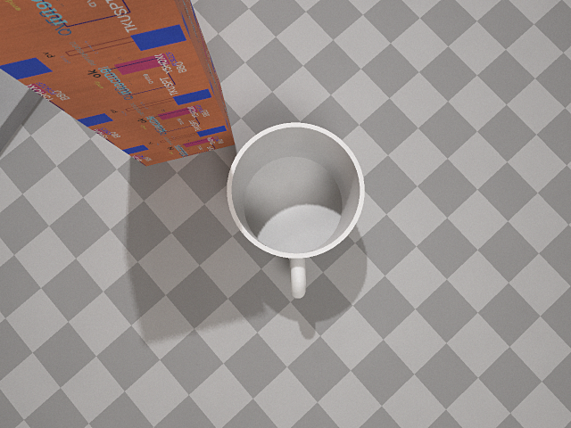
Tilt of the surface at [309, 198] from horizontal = 0°
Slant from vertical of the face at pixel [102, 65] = 0°
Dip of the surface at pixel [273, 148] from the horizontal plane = 89°
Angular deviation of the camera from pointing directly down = 7°
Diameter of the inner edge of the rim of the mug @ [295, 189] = 3.2 inches
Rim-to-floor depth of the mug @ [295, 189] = 2.8 inches
